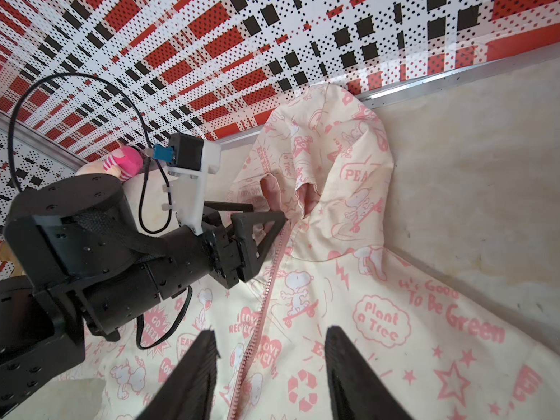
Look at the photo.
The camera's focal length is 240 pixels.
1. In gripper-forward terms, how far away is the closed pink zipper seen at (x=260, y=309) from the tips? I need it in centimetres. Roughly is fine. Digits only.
14
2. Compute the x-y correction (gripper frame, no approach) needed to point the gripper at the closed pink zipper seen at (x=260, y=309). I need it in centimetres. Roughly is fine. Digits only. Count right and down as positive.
[-1, 13]
